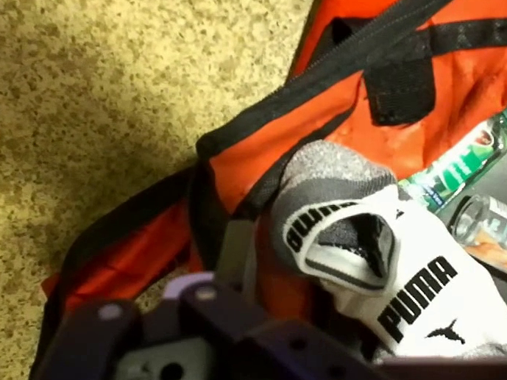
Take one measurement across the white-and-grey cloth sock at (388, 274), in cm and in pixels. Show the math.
Real size ≈ 7.0 cm
Endpoints: (351, 316), (438, 218)
Size in pixels = √((438 − 351)² + (316 − 218)²) = 131 px
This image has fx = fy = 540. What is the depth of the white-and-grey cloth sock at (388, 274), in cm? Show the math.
Distance from the camera = focal length × real size / size in pixels = 540 × 7.0 / 131 = 28.9 cm
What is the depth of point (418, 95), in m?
0.281
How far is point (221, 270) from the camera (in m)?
0.127
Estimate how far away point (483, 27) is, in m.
0.259
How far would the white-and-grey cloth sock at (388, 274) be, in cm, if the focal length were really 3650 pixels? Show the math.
Distance from the camera = focal length × real size / size in pixels = 3650 × 7.0 / 131 = 195.0 cm
